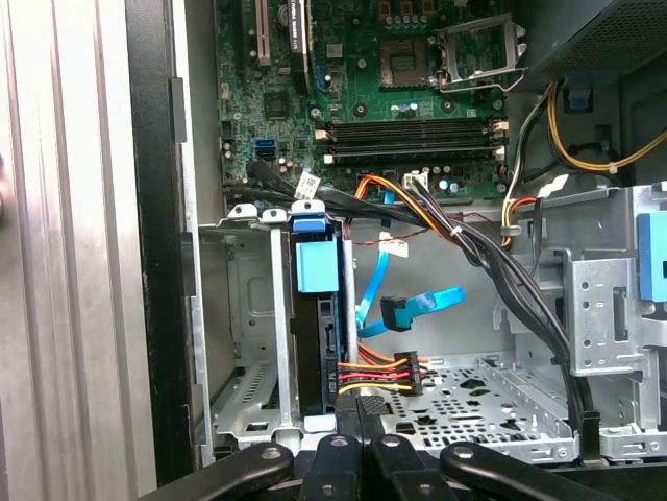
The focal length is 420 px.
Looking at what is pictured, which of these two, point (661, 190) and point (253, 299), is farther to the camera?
point (253, 299)

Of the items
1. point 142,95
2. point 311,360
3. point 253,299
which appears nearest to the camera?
point 142,95

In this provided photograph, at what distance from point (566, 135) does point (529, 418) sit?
0.249 metres

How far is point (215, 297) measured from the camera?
31.9cm

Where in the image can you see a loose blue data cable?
(416, 309)

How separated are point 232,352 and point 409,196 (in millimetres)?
198

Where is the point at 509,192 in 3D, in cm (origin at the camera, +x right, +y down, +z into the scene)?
(14.9, -5.2, 34.5)

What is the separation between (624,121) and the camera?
36.0 centimetres

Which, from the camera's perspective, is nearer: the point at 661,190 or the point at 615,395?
the point at 661,190

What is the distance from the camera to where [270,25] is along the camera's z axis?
0.346m

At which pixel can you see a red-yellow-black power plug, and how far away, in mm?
(391, 373), 224 mm

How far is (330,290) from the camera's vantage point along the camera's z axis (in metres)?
0.218

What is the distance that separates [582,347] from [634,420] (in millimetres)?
52

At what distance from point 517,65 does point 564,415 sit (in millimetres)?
261

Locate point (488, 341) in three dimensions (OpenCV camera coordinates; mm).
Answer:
(143, 79, 376)

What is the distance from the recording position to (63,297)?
37.4 centimetres

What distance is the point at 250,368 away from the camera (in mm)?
339

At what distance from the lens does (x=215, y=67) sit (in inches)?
13.71

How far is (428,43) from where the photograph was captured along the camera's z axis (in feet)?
1.148
